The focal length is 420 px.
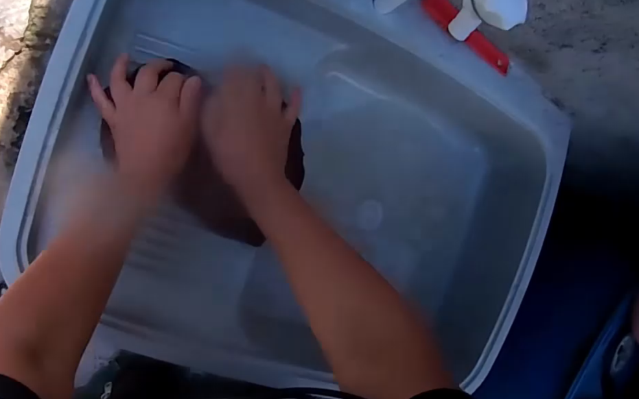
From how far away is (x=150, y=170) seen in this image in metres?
0.388

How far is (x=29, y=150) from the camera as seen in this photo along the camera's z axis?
1.280 feet

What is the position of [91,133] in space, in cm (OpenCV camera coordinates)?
(-27.0, -8.3, 45.1)

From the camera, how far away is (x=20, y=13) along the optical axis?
118.4 cm

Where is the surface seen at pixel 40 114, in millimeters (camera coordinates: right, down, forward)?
(-309, -101, 395)

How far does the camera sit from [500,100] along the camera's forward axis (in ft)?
2.113

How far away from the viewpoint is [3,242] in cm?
39.5

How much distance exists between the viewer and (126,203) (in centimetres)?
36.4

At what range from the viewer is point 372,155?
2.567 ft

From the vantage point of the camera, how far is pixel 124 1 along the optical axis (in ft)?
1.490

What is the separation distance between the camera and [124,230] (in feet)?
1.192

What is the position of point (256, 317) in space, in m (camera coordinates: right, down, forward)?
(-0.079, 0.156, 0.539)
